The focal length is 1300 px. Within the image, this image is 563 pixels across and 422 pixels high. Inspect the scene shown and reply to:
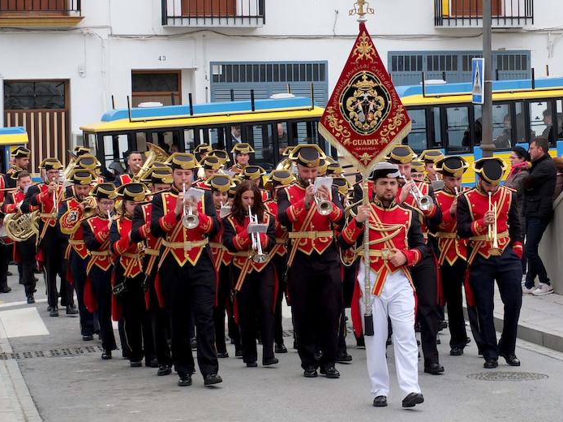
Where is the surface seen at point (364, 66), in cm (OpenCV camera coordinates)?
(69, -121, 1080)

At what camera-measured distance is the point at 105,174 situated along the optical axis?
23.0m

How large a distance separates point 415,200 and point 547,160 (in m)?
4.68

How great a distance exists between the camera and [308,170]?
11.3m

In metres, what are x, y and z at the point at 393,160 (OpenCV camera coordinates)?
(1.13, -0.51, 13.11)

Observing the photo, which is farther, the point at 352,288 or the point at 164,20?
the point at 164,20

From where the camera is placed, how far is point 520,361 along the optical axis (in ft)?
38.4

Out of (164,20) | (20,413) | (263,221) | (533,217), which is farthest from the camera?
(164,20)

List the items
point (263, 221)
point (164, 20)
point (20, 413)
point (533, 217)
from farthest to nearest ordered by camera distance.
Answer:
1. point (164, 20)
2. point (533, 217)
3. point (263, 221)
4. point (20, 413)

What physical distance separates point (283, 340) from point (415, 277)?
2281mm

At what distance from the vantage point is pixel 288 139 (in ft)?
79.4

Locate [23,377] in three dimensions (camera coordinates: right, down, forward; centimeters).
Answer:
(-233, 151, 1176)

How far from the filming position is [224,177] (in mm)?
12268

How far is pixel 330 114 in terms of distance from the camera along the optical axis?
1097cm

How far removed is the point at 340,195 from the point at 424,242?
1.78m

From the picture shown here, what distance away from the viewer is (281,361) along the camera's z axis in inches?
478

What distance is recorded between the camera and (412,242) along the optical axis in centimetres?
1028

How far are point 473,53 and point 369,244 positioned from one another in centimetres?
2090

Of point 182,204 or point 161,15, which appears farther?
point 161,15

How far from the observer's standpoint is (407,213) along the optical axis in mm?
10131

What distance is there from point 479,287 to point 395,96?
6.55 ft

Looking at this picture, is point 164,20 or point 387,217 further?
point 164,20

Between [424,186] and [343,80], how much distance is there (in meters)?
1.71
